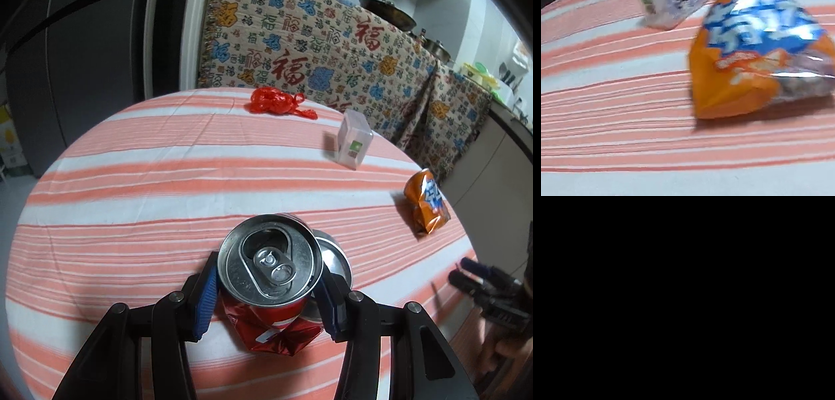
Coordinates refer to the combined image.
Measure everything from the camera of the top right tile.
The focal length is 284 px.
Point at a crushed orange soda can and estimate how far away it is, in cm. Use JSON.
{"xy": [758, 52], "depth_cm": 13.7}
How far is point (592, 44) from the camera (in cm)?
24.6
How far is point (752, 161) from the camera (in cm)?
13.4
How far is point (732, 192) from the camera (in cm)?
12.6
